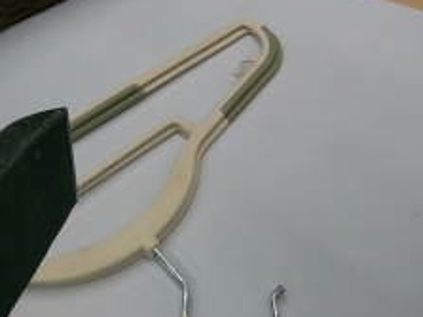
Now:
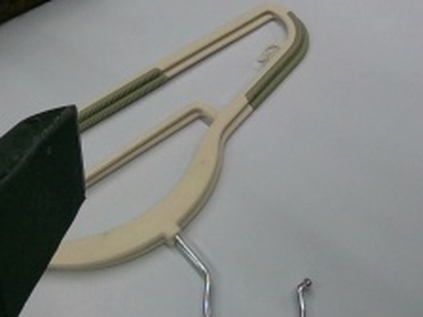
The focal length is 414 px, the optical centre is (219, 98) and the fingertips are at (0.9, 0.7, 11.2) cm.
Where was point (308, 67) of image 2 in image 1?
[281, 80]
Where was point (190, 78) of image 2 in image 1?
[168, 93]
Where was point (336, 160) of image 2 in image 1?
[310, 170]
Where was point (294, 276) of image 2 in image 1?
[272, 283]
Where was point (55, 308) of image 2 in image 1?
out of view
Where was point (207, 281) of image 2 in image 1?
[184, 292]
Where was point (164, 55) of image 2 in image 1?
[142, 71]
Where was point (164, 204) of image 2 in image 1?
[142, 217]
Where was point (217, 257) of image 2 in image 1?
[195, 267]
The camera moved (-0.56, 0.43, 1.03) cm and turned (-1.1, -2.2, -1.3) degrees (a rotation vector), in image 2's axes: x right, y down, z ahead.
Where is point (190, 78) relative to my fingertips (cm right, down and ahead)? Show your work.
Same point in image 1: (168, 93)
Lens distortion: small
Corrected for the turn = (168, 93) rotated by (1.1, 2.2, 1.3) degrees = (184, 84)
Parallax in x = 184 - 190 = -6 px, too small to triangulate
Depth by eye ~ 32.8 cm
Right of the camera = (x - centre x) * depth / focal length = (190 - 219) * 32.8 / 414 = -2.3 cm
Down from the camera = (y - centre y) * depth / focal length = (78 - 98) * 32.8 / 414 = -1.6 cm
From the fingertips = (right, down, depth) - fingertips = (-2.3, -1.6, 32.8) - (0.9, 0.7, 11.2) = (-3.2, -2.3, 21.6) cm
Between the fingers? no
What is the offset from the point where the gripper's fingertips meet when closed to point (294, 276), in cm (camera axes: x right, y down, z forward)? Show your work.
Same point in image 1: (272, 283)
Lens distortion: small, but the shift is too small to rely on once the turn is undone
Depth by eye ~ 20.4 cm
Right of the camera = (x - centre x) * depth / focal length = (294 - 219) * 20.4 / 414 = 3.7 cm
Down from the camera = (y - centre y) * depth / focal length = (276 - 98) * 20.4 / 414 = 8.8 cm
From the fingertips = (right, down, depth) - fingertips = (3.7, 8.8, 20.4) - (0.9, 0.7, 11.2) = (2.8, 8.1, 9.2) cm
Between the fingers? no
